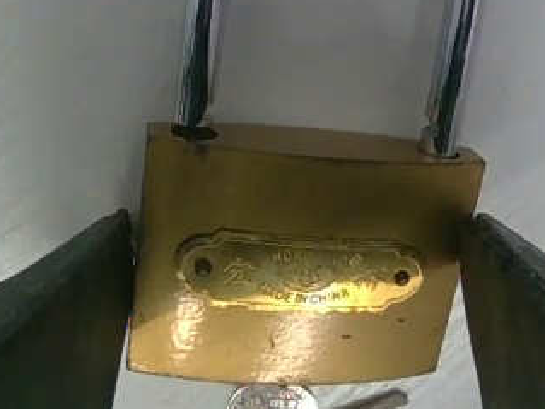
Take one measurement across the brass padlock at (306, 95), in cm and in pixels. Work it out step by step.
Actual size ≈ 5.5 cm
Edges: (180, 85), (458, 109)
Size in the image = √((458 - 180)² + (109 - 85)²) = 279 px
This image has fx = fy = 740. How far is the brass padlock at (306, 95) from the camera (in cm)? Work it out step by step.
Depth = focal length × actual size / size in the image = 740 × 5.5 / 279 = 14.6 cm
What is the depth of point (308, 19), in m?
0.143
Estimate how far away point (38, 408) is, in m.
0.092
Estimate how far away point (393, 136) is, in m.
0.153
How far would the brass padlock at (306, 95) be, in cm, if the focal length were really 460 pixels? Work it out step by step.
Depth = focal length × actual size / size in the image = 460 × 5.5 / 279 = 9.1 cm
